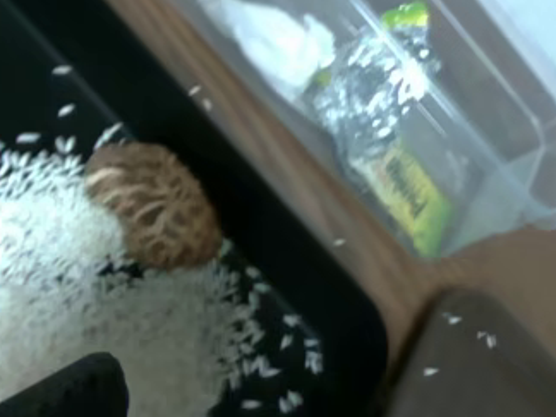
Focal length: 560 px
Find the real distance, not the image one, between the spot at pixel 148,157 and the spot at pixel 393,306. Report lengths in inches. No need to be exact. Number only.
6
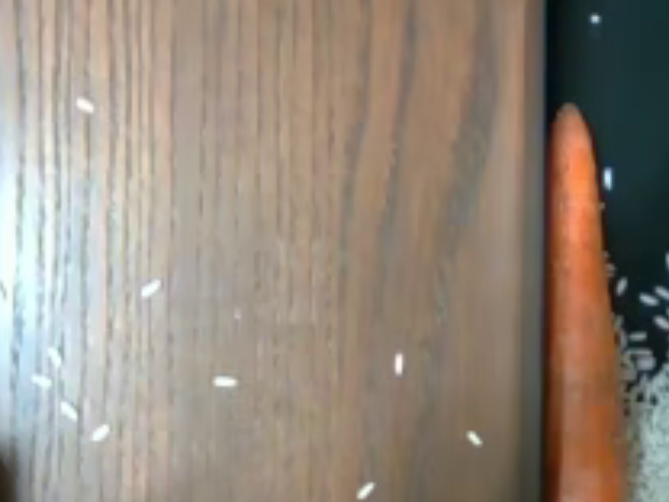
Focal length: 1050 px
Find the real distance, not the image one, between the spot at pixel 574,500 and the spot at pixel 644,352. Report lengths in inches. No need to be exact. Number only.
2
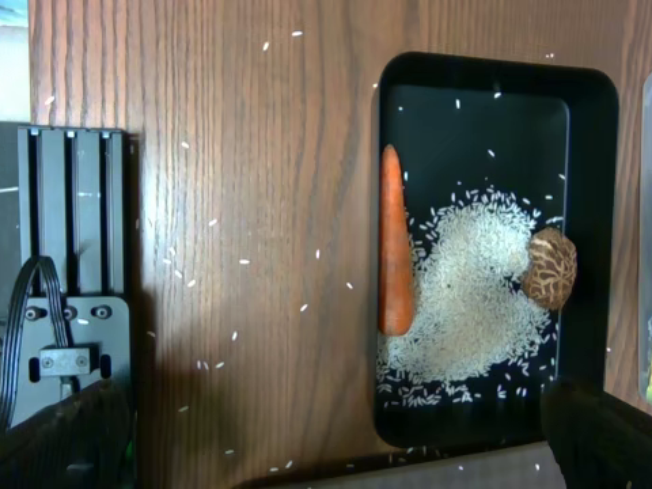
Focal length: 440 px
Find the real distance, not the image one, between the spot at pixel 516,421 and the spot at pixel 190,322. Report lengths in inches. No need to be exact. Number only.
11
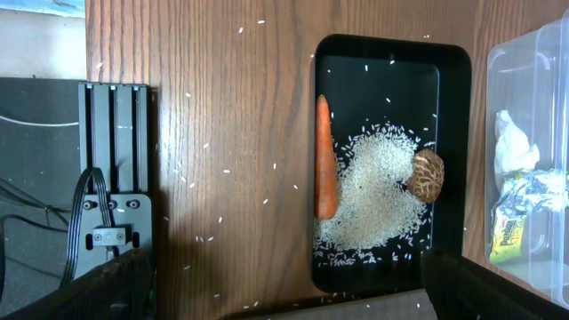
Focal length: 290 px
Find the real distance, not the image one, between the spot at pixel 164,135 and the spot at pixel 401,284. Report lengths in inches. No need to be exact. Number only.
13
